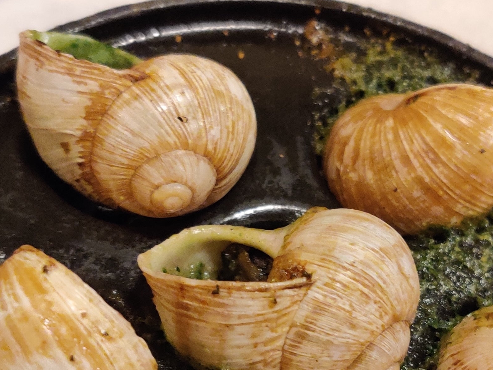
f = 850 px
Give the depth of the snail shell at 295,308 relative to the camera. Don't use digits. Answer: Thirteen centimetres.
